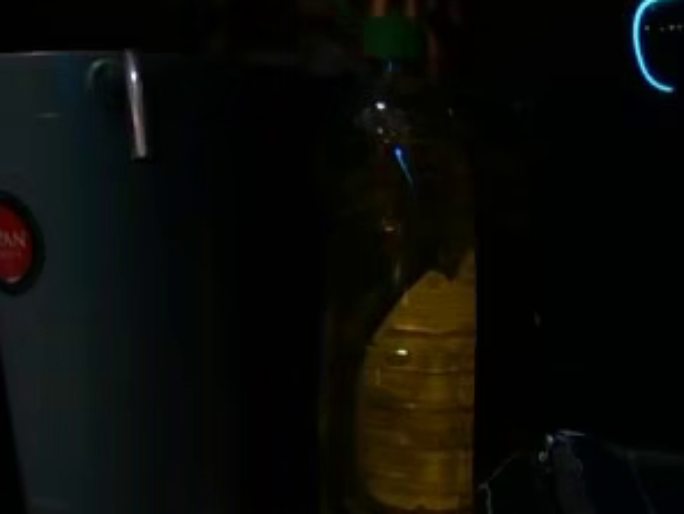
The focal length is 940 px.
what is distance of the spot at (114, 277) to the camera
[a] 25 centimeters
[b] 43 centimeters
b
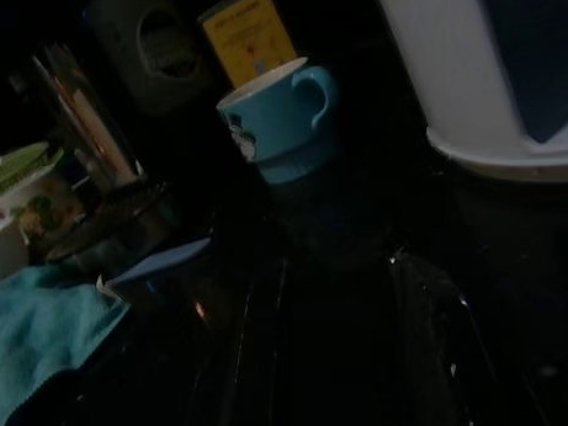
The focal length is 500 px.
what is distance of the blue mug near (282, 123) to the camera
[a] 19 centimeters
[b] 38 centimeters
b
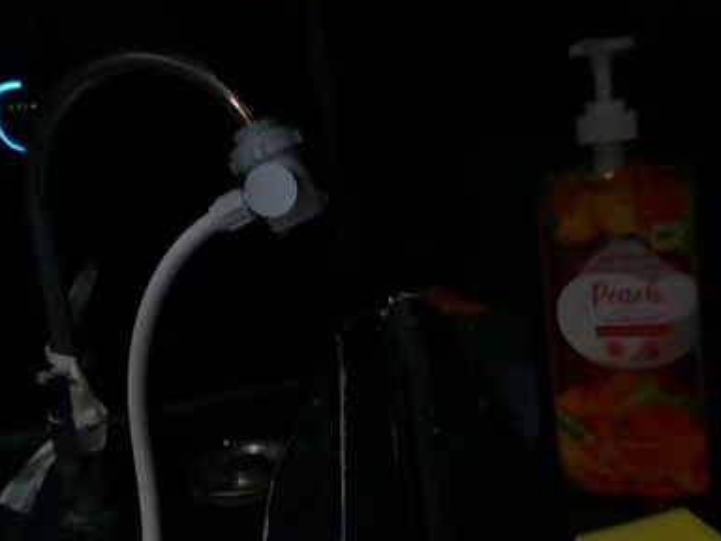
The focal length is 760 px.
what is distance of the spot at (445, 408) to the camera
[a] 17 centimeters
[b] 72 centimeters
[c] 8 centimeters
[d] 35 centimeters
c
